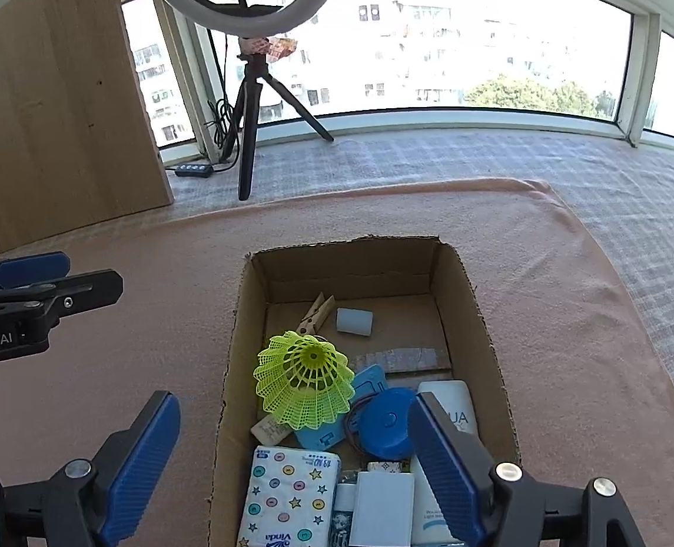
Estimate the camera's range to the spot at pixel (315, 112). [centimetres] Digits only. 58.9
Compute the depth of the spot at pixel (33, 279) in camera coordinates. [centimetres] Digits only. 17.1
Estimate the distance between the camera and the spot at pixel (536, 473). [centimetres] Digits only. 21.0
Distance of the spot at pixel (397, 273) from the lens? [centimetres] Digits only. 31.3
